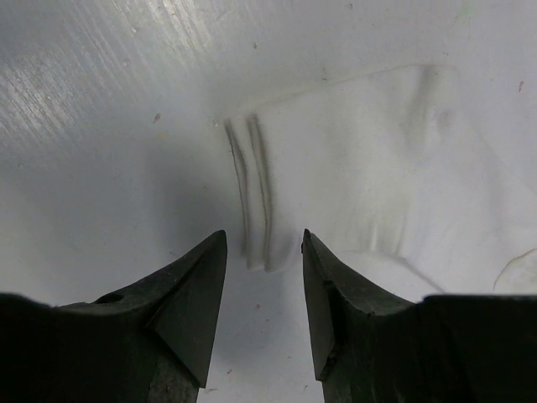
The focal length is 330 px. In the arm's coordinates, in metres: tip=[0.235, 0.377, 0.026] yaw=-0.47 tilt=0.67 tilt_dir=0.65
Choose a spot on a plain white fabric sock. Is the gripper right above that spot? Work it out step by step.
Plain white fabric sock: at (373, 161)
Going straight down, the gripper lands at: (254, 228)
Offset right in the image ~ 0.066 m
Offset up in the image ~ 0.030 m
Image right, in the arm's axes = (cos(yaw), sin(yaw)) = (cos(-0.47), sin(-0.47)) = (0.892, -0.453)
Image up, in the arm's axes = (-sin(yaw), cos(yaw)) = (0.453, 0.892)
Move = offset right * image right + offset up * image up = 0.066 * (0.892, -0.453) + 0.030 * (0.453, 0.892) = (0.072, -0.003) m
New position = tip + move = (0.235, 0.377) + (0.072, -0.003) = (0.307, 0.374) m
Distance to move = sqrt(0.072**2 + (-0.003)**2) = 0.072 m
Lined up (within 0.02 m)? 0.072 >= 0.02, so no
